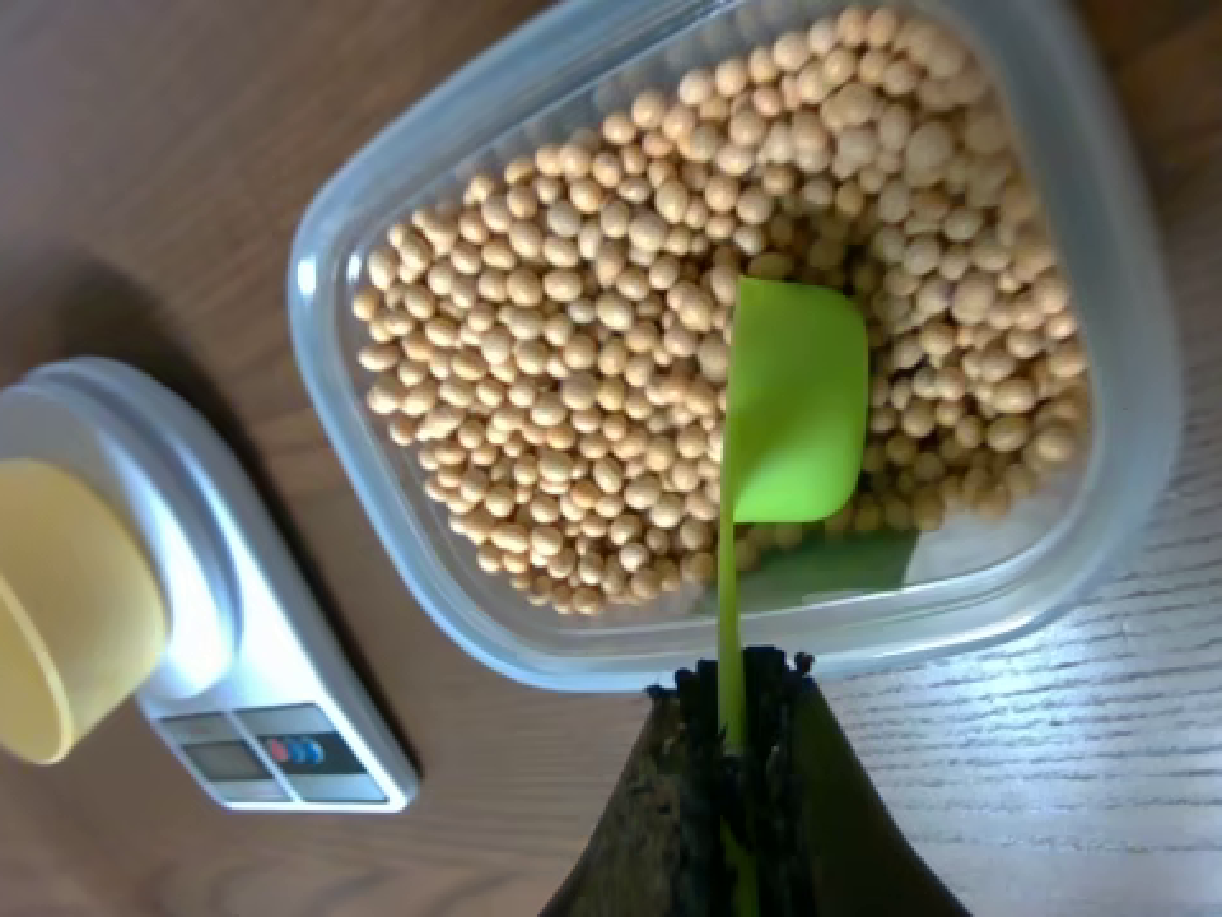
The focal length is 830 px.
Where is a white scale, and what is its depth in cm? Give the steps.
Pixel: (258, 711)
Opposite edges: (48, 365), (333, 812)
Size in the image = sqrt((333 - 48)^2 + (812 - 365)^2) = 530 px
True size: about 22.0 cm
Depth = focal length * true size / size in the image = 830 * 22.0 / 530 = 34.5 cm
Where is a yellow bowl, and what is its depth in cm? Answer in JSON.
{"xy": [34, 594], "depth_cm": 27.0}
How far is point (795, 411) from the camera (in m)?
0.136
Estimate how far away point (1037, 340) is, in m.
0.139
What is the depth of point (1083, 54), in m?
0.100
